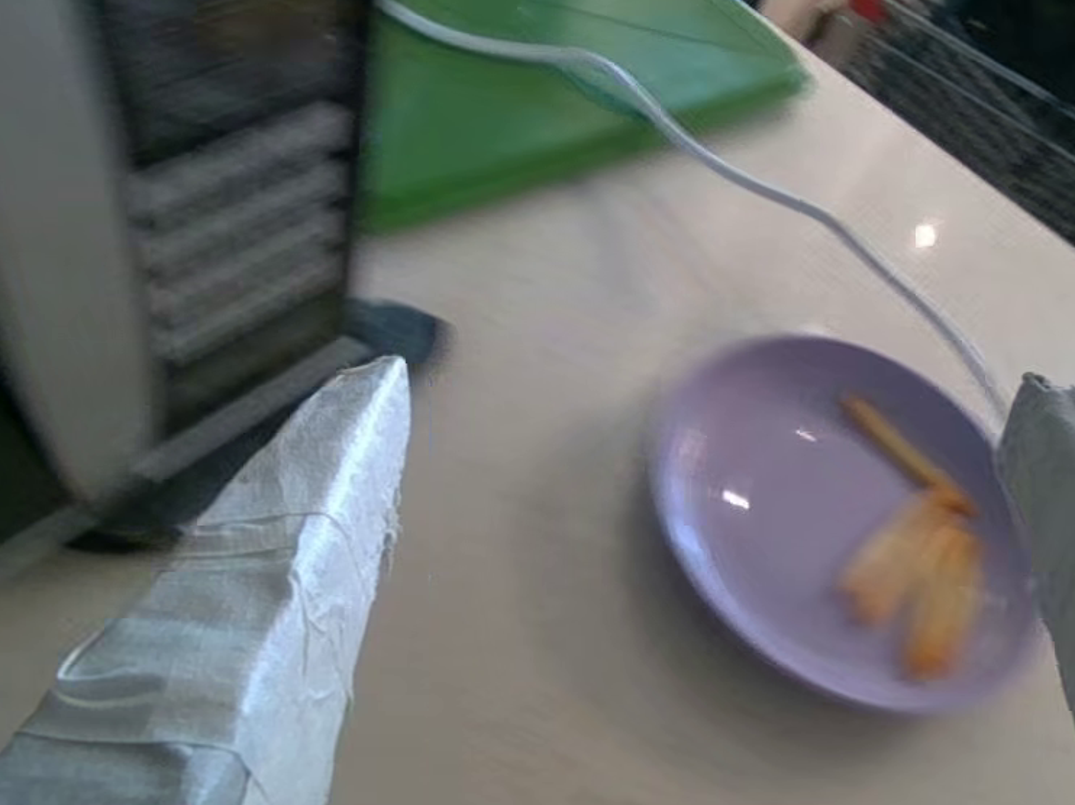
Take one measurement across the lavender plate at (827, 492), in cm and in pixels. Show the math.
Real size ≈ 19.4 cm
Endpoints: (778, 336), (897, 713)
Size in the image = √((897 - 778)² + (713 - 336)²) = 395 px
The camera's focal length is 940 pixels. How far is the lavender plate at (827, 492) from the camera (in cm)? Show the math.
Distance from the camera = focal length × real size / size in the image = 940 × 19.4 / 395 = 46.2 cm
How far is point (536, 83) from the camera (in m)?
0.544
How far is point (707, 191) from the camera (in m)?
0.563
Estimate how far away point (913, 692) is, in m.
0.404
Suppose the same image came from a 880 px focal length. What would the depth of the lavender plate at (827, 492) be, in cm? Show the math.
Distance from the camera = focal length × real size / size in the image = 880 × 19.4 / 395 = 43.2 cm
